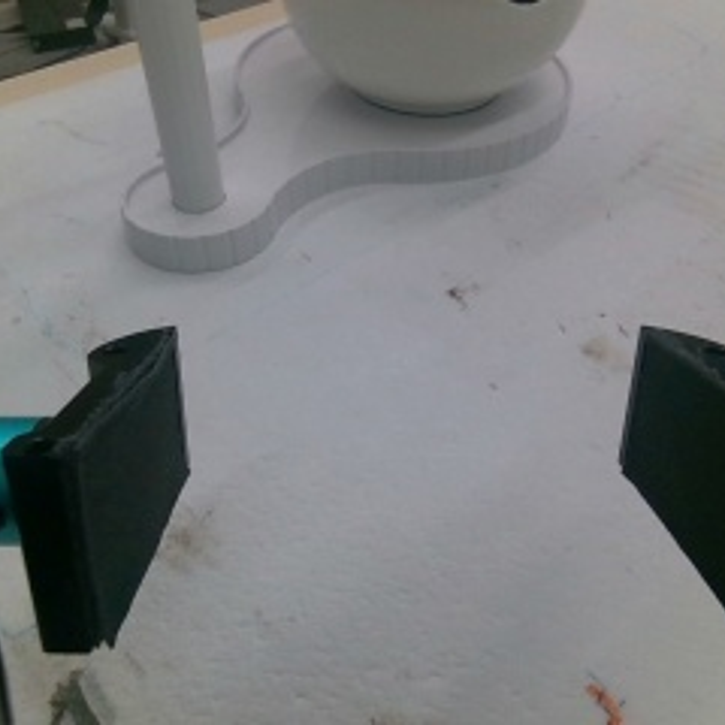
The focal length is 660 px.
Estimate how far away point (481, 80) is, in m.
0.274
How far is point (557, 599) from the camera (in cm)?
15.8
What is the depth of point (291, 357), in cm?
21.2
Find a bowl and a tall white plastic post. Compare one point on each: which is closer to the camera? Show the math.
Bowl: at (430, 55), depth: about 26.0 cm
Tall white plastic post: at (170, 83), depth: about 21.2 cm
Comparison: 21.2 < 26.0
Answer: tall white plastic post
